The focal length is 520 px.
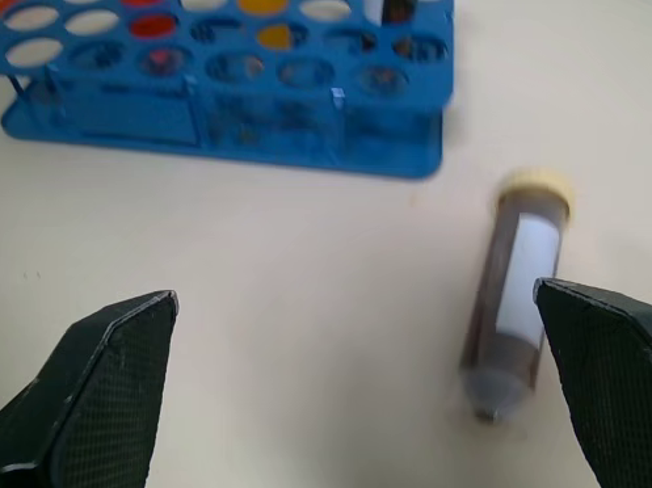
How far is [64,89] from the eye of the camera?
27.7 centimetres

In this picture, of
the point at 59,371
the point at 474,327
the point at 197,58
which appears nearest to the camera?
the point at 59,371

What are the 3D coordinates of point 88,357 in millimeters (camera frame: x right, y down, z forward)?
(-31, 15, 66)

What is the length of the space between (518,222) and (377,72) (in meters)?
0.10

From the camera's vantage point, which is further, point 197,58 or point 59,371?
point 197,58

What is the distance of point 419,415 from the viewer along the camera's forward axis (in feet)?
0.62

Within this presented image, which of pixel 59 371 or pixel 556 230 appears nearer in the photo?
pixel 59 371

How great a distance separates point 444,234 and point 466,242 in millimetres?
11

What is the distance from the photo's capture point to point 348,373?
7.93 inches

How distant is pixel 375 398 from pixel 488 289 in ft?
0.20

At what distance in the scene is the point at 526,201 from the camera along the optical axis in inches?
8.70

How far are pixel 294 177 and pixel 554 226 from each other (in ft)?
0.42

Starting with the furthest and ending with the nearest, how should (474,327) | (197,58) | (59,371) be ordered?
1. (197,58)
2. (474,327)
3. (59,371)

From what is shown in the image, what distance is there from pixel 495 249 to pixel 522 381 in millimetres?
61

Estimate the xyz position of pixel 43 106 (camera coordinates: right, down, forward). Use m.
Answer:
(-0.165, -0.081, 0.302)

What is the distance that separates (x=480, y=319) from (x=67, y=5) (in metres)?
0.29

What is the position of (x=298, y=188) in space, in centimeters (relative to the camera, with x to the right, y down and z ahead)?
(-1.4, -2.8, 26.7)

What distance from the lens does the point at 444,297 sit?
0.22 metres

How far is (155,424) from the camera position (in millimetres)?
85

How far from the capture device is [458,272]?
0.23 metres

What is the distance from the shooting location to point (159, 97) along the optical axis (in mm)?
288

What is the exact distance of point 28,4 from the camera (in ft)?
0.99

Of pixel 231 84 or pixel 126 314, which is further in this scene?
pixel 231 84
